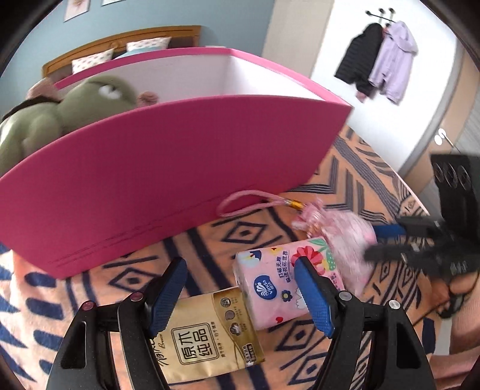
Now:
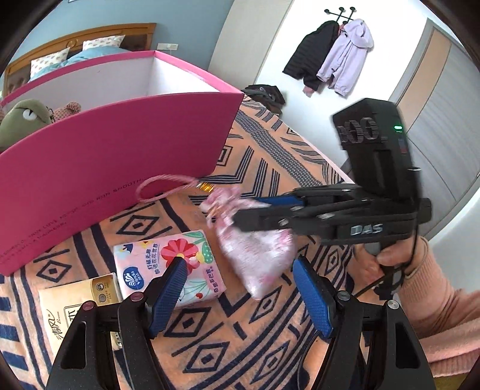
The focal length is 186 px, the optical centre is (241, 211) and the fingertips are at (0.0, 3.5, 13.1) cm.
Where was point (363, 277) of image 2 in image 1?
[433, 300]
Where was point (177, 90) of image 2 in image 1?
[269, 92]
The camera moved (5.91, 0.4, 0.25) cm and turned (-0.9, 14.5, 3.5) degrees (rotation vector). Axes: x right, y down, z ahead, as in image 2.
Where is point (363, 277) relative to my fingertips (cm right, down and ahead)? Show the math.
Same point in image 1: (433, 300)
Lens distortion: too large to triangulate
Depth ≈ 16.1 cm
Right of the camera ≈ 13.2 cm
Down from the camera ≈ 7.1 cm
From the fingertips = (right, down, depth) - fingertips = (13.2, 7.1, 16.1) - (0.0, 3.5, 13.1) = (13.2, 3.6, 3.0) cm
Is that point where the fingertips would close? no
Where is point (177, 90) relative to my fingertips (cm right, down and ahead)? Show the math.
Same point in image 1: (269, 92)
Lens distortion: too large to triangulate
Depth ≈ 20.5 cm
Right of the camera ≈ -8.8 cm
Down from the camera ≈ -16.8 cm
From the fingertips = (right, down, depth) - fingertips = (-8.8, -16.8, 20.5) - (0.0, 3.5, 13.1) = (-8.8, -20.3, 7.4) cm
Is that point where the fingertips would close? no
